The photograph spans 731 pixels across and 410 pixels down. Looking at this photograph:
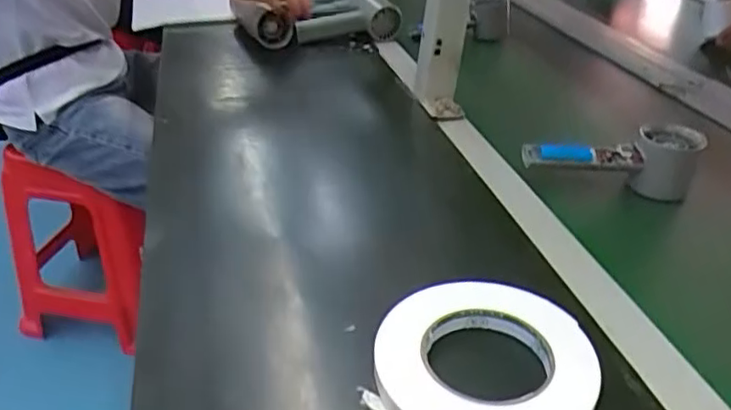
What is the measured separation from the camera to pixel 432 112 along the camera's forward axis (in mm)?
721

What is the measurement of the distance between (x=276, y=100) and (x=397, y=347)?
41.4 cm

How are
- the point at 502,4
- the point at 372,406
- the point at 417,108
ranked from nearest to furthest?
1. the point at 372,406
2. the point at 417,108
3. the point at 502,4

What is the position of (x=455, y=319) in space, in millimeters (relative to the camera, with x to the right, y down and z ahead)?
(60, 77, 424)

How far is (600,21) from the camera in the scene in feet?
4.731

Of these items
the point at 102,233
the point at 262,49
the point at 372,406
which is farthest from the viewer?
the point at 102,233

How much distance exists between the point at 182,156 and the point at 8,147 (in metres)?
0.497

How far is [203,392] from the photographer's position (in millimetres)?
386

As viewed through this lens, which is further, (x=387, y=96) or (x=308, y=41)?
(x=308, y=41)

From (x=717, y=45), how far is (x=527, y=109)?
0.341 meters

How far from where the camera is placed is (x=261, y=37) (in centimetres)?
102.3

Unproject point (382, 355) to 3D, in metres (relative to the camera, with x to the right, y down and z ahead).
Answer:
(0.017, 0.149, 0.629)

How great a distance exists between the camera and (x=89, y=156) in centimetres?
110.0

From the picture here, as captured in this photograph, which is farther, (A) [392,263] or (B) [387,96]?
(A) [392,263]

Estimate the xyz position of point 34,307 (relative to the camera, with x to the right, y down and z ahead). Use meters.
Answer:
(-0.734, 0.228, 1.409)

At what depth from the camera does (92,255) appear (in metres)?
1.675

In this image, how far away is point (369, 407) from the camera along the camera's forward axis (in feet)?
1.234

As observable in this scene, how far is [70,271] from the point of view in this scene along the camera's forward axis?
1.725m

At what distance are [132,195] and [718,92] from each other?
0.882 m

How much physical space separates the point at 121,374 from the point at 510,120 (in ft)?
4.069

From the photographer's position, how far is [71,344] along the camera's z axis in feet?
5.517

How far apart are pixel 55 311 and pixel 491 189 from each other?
1.155 metres

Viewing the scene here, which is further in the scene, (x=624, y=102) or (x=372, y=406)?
(x=624, y=102)
